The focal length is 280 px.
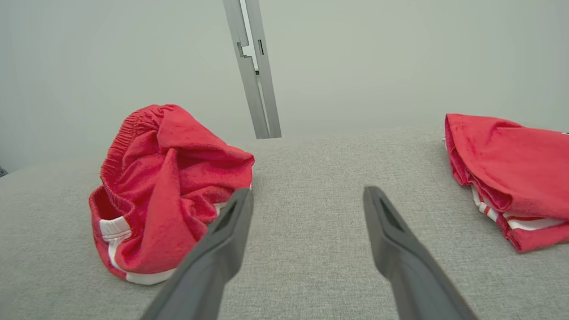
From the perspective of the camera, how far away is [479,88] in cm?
68.5

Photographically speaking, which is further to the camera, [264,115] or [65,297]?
[264,115]

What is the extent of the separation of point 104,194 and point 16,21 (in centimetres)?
83.6

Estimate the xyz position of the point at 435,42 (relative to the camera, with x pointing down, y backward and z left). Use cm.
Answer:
(-27.9, -65.1, -35.9)

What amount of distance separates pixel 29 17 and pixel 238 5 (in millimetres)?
576

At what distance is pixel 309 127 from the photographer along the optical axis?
80.0 centimetres

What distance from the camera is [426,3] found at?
61.7 centimetres

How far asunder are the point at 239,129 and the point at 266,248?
0.614 metres

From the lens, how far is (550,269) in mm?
194

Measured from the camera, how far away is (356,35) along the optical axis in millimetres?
669

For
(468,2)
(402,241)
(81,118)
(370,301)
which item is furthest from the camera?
(81,118)

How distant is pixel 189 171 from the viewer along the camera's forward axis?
0.291m

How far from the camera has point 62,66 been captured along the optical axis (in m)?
0.812

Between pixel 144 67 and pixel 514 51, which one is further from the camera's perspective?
pixel 144 67

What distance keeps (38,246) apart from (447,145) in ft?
1.636

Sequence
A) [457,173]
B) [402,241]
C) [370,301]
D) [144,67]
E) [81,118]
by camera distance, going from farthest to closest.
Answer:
[81,118] → [144,67] → [457,173] → [370,301] → [402,241]

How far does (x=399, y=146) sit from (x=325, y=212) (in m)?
0.181

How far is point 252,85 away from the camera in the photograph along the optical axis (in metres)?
0.764

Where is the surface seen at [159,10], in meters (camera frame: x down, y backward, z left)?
(-0.367, -0.704, 0.305)

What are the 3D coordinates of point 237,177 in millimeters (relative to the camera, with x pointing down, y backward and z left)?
(20, -309, 52)

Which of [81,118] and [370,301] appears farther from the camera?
[81,118]

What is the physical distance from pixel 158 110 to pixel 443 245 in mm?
308

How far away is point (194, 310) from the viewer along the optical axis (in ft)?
0.203
